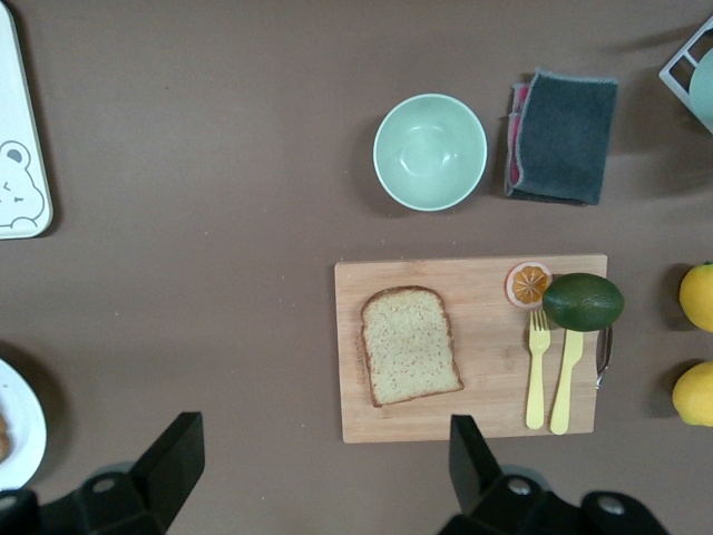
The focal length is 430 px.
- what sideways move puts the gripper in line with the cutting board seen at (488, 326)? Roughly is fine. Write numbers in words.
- Right by one hundred seventy-four millimetres.
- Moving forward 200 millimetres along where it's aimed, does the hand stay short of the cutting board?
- Yes.
